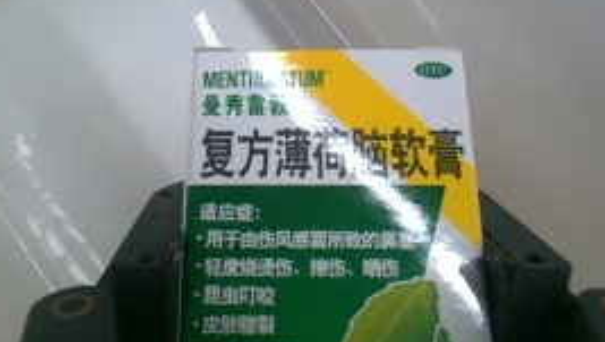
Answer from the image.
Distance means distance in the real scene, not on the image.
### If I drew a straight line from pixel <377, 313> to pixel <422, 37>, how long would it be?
around 0.162 m

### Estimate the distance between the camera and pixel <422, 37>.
around 0.216 m

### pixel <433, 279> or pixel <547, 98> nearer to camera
pixel <433, 279>

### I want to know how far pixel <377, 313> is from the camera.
around 0.080 m

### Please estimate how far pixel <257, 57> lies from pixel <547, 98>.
around 0.169 m

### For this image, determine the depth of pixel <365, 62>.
around 0.093 m

